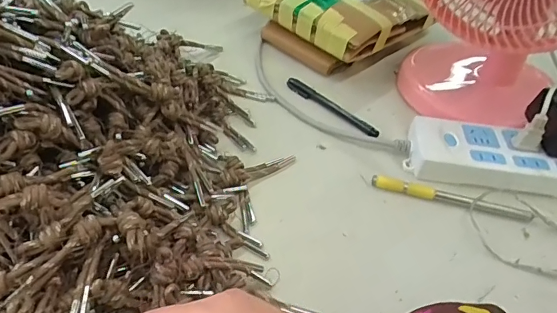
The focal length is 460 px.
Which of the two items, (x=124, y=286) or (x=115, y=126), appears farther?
(x=115, y=126)

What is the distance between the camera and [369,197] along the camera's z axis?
454mm

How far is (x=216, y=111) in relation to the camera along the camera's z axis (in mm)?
501

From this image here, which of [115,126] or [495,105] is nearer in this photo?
[115,126]

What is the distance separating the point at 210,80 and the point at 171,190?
164mm

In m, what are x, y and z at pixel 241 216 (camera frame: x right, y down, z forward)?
(-0.034, 0.055, 0.415)

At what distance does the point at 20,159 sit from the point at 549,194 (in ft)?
1.556

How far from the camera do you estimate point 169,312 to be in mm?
230

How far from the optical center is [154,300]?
0.309m

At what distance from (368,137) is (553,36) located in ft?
0.707

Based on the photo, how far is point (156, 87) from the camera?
402mm

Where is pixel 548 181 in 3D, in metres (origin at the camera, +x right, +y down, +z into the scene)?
(0.264, 0.025, 0.460)

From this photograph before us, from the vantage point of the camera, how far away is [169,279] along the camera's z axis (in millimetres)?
310

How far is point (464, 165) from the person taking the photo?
0.457 metres

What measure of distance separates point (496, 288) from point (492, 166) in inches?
4.91

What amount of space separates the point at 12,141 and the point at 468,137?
1.391 feet

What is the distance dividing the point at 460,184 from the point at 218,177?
0.239 meters

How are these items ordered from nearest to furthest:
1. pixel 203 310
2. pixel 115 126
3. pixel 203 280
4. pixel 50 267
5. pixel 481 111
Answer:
pixel 203 310
pixel 50 267
pixel 203 280
pixel 115 126
pixel 481 111

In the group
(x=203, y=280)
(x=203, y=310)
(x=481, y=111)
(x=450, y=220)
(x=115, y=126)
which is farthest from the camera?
(x=481, y=111)

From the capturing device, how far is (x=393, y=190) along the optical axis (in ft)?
1.501

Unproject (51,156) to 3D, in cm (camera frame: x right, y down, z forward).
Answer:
(-17.5, 0.0, 34.7)

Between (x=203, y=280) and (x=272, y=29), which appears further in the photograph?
(x=272, y=29)

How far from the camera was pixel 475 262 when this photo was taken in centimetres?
40.9
